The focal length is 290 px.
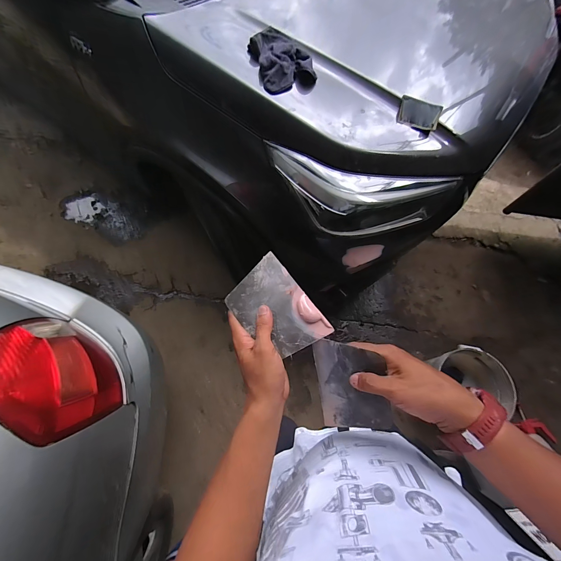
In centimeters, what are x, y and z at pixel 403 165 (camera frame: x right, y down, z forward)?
(33.7, -31.3, 78.3)

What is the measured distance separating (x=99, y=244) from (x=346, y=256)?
1483 millimetres

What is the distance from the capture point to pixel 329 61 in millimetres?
731

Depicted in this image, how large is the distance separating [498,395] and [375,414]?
1.178m

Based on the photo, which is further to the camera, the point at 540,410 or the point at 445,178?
the point at 540,410

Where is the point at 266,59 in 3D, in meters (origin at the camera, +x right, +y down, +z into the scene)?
(-0.032, -0.514, 0.668)

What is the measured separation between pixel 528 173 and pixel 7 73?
3.114 meters

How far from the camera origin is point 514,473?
0.997ft

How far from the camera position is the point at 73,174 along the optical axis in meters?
1.781

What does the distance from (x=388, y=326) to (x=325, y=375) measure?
124.3 centimetres

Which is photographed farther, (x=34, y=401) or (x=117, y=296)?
(x=117, y=296)

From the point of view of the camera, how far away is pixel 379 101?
0.752m

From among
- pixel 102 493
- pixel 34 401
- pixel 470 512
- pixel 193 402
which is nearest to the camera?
pixel 470 512

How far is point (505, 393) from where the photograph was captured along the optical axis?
119.4 centimetres

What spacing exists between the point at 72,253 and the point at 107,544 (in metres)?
1.461

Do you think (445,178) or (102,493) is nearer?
(102,493)

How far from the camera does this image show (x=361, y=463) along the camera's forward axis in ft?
1.198

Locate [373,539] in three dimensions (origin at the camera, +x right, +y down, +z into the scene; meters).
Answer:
(0.083, 0.231, 0.256)

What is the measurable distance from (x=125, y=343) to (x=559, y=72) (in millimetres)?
2613

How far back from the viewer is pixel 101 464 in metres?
0.668

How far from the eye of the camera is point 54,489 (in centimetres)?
55.9

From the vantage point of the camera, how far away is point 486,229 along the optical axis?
5.971 ft

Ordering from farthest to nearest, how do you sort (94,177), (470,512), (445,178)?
(94,177)
(445,178)
(470,512)
